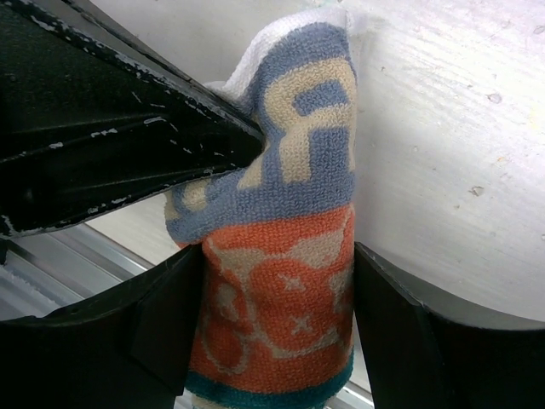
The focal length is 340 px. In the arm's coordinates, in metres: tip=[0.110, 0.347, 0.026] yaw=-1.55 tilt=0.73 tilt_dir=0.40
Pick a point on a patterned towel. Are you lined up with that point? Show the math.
Patterned towel: at (271, 221)
Spot straight below the gripper: (276, 250)
Error right in the image ≈ 0.009 m
Error up in the image ≈ 0.021 m
Image right, in the arm's axes = (cos(yaw), sin(yaw)) = (cos(-1.55), sin(-1.55)) = (0.021, -1.000)
Image up, in the arm's axes = (-sin(yaw), cos(yaw)) = (1.000, 0.021)
Move = error right · image right + error up · image up = 0.009 · (0.021, -1.000) + 0.021 · (1.000, 0.021) = (0.021, -0.009) m
Goal = tip + move = (0.110, 0.347) + (0.021, -0.009) = (0.131, 0.338) m
Length of the move = √(0.021² + (-0.009)²) = 0.023 m
Lined up (within 0.02 m)? 0.023 ≥ 0.02, so no
